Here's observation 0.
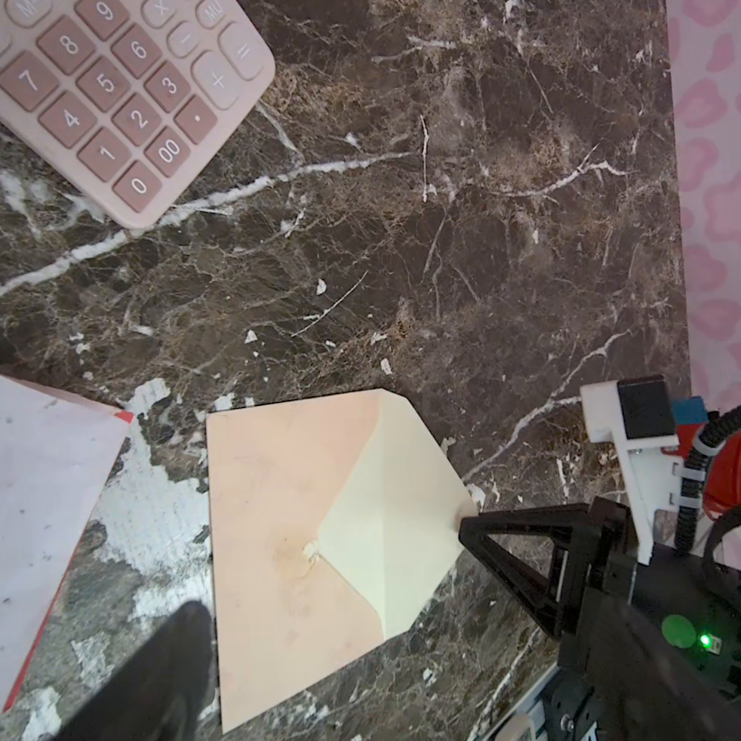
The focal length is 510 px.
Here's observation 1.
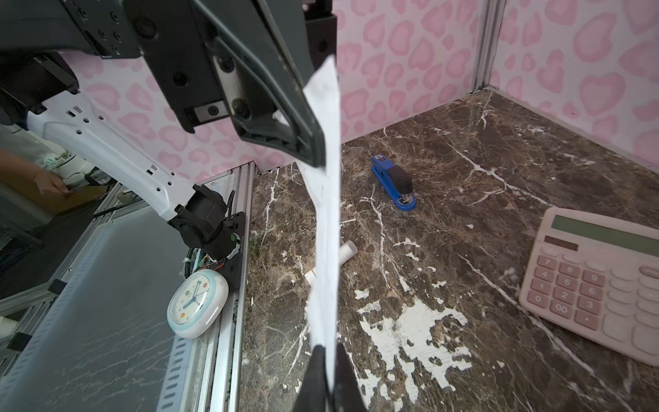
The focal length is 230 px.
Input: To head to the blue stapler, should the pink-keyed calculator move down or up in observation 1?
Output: up
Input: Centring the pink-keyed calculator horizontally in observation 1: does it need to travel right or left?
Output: left
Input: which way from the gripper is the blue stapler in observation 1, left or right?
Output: right
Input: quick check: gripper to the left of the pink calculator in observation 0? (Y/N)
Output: N
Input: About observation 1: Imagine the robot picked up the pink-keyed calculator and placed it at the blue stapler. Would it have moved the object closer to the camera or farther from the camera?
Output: farther
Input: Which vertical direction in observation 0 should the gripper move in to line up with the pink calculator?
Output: up
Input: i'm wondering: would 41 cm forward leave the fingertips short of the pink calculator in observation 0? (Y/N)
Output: N
